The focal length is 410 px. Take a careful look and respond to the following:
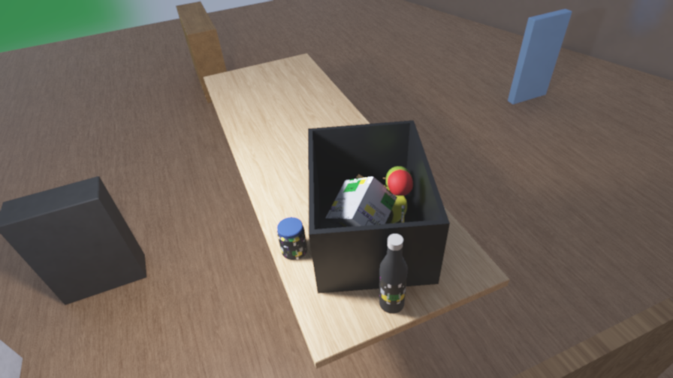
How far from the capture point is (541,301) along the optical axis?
5.880 ft

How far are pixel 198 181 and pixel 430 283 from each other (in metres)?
1.868

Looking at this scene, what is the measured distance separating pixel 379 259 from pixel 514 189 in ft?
5.411

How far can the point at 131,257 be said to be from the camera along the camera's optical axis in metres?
1.895

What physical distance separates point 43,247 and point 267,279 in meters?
0.925

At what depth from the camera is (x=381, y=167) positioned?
4.154ft

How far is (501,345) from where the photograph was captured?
1659mm

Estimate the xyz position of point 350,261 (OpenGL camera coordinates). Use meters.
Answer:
(0.032, -0.165, -0.944)

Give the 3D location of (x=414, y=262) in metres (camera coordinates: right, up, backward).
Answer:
(0.182, -0.172, -0.960)

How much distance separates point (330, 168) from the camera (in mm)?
1257

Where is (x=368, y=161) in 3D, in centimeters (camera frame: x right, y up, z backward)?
(9.6, 8.3, -124.8)

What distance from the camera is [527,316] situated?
5.731 feet

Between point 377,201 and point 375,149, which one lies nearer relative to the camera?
point 377,201

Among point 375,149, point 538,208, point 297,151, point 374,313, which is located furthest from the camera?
point 538,208

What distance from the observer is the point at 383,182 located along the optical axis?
1.308 meters

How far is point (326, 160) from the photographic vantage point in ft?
4.059

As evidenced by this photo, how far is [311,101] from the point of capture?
1.709 m

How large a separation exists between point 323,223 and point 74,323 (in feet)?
4.575

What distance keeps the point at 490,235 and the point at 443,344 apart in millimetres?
659

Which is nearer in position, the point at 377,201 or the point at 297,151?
the point at 377,201

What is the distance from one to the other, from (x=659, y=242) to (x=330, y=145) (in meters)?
1.799

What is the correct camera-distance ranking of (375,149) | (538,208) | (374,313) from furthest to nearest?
(538,208)
(375,149)
(374,313)
